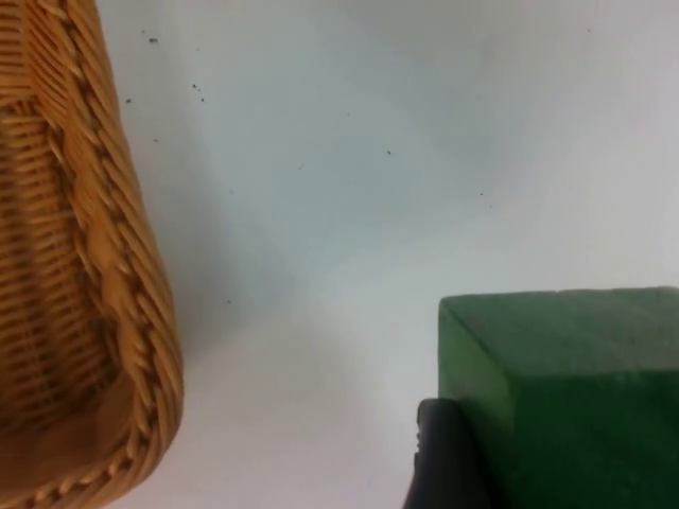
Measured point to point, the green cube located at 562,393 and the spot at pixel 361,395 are 20 centimeters apart.
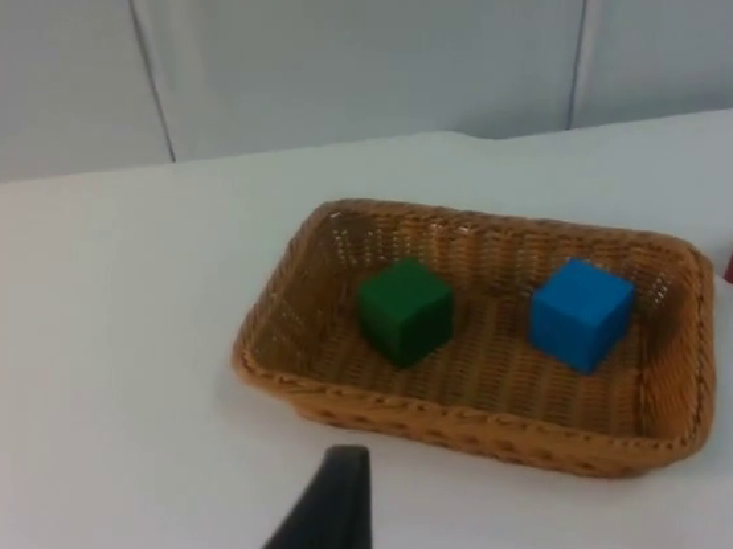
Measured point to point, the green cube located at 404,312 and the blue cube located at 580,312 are 11 centimeters apart.
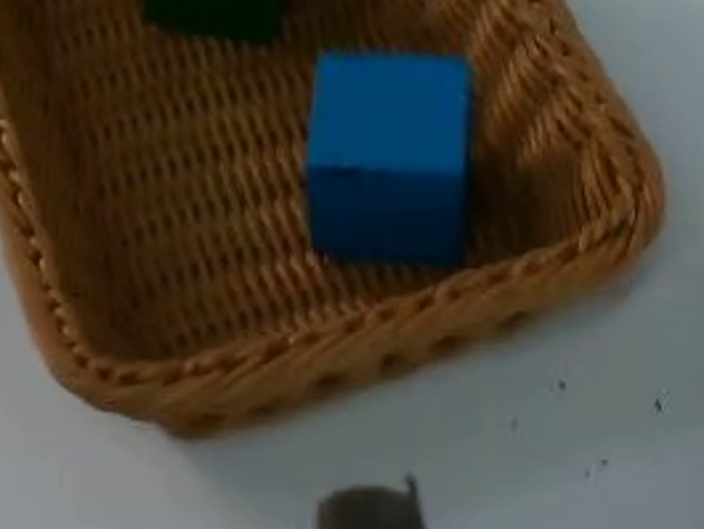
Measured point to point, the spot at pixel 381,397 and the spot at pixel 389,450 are 2 centimeters apart.
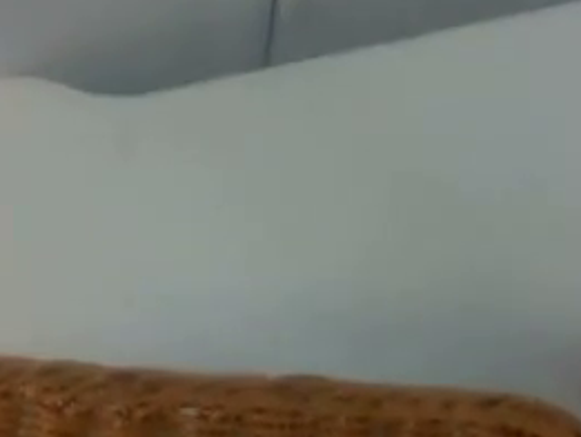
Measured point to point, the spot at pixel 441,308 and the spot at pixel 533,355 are 4 centimeters apart.
